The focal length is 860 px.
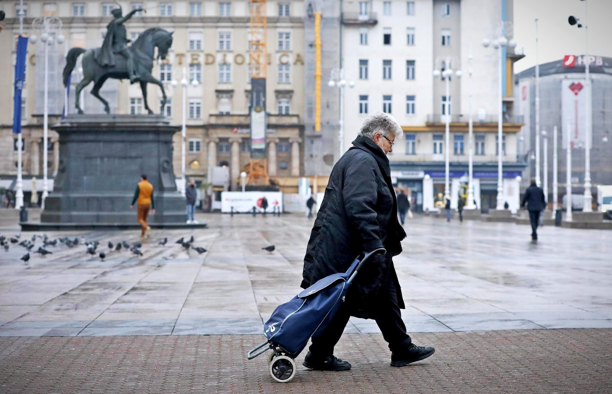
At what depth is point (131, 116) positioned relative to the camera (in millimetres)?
31047

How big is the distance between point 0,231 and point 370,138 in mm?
26971

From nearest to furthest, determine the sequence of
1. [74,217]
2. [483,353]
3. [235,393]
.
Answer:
[235,393] < [483,353] < [74,217]

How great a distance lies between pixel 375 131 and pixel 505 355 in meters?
2.09

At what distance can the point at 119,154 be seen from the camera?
30.9 metres

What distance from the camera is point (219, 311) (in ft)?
31.0

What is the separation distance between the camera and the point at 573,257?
1802cm

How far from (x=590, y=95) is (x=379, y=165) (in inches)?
2903

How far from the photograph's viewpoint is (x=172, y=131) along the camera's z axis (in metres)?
31.0

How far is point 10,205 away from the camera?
7700 centimetres

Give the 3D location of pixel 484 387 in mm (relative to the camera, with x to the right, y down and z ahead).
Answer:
(1186, 1264, 5723)

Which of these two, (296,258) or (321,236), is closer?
(321,236)

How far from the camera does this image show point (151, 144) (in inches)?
1216

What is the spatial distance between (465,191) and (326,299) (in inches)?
2825

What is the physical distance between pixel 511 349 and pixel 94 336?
369cm

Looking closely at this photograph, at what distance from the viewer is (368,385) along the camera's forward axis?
586 cm

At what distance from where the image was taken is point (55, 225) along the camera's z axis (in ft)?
100

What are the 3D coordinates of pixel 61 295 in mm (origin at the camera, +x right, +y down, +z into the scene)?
(-3107, 1246, 10977)

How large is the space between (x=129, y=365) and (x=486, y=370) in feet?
8.74

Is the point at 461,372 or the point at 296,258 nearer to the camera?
the point at 461,372

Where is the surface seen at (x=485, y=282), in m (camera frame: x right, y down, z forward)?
(2.64, 1.24, 12.65)

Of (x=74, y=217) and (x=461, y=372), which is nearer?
(x=461, y=372)

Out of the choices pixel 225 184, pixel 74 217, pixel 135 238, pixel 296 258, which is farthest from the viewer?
pixel 225 184
